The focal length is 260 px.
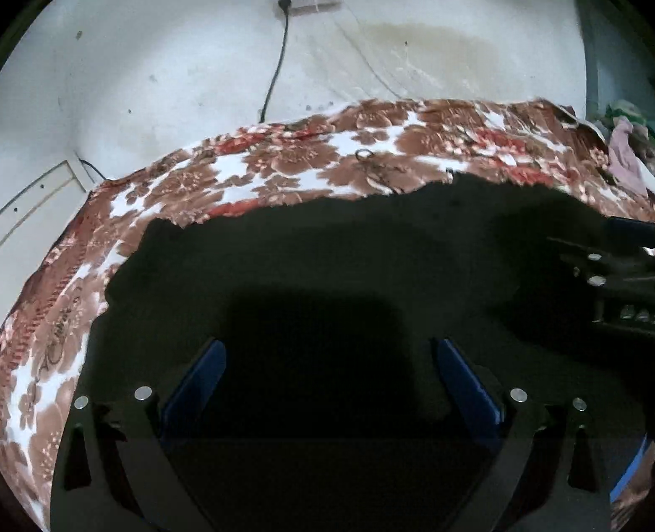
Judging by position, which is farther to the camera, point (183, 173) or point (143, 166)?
point (143, 166)

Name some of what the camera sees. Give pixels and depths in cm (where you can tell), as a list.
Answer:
- flowered bedcover (283, 160): 49.2 cm
- dark garment (325, 252)

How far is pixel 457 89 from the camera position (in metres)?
0.590

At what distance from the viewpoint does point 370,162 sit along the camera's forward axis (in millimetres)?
466

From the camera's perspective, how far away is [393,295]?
0.457 ft

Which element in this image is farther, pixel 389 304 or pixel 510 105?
pixel 510 105

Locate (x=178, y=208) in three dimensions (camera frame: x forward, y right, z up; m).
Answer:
(0.414, -0.277, 0.107)

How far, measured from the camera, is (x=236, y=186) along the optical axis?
43.9 cm

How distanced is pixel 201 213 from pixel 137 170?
53.1 cm

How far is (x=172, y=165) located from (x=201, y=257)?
598mm

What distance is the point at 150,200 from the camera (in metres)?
0.485

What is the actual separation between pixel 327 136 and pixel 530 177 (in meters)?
0.460

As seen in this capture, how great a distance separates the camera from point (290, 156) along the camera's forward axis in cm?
50.3

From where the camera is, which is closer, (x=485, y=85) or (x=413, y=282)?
(x=413, y=282)

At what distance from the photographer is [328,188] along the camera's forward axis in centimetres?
37.3

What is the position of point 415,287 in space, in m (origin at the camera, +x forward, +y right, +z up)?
(0.142, 0.050, -0.012)

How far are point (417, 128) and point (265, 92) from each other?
0.425 m

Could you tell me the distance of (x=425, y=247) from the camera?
6.38 inches
